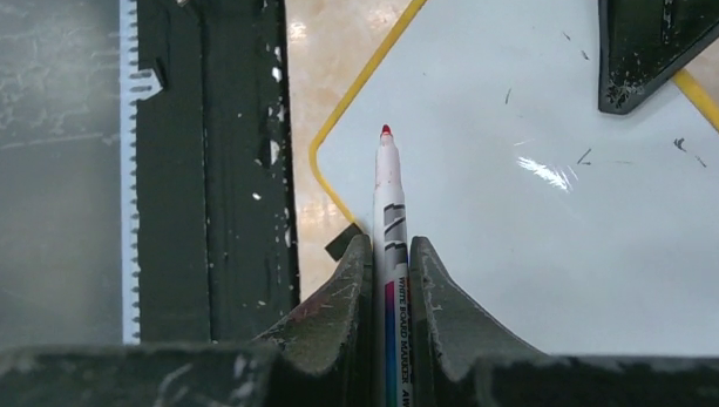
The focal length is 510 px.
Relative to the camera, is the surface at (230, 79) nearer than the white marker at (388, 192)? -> no
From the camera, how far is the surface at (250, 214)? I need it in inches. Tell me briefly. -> The range from the camera to the surface at (250, 214) is 15.3 in.
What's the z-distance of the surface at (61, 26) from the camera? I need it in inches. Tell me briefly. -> The camera sees the surface at (61, 26) at a depth of 16.7 in.
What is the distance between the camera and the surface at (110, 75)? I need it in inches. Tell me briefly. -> From the viewpoint of this photo, the surface at (110, 75) is 16.2 in away.
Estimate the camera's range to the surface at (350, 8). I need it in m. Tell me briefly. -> The surface at (350, 8) sits 0.392 m from the camera.
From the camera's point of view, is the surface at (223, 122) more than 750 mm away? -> no
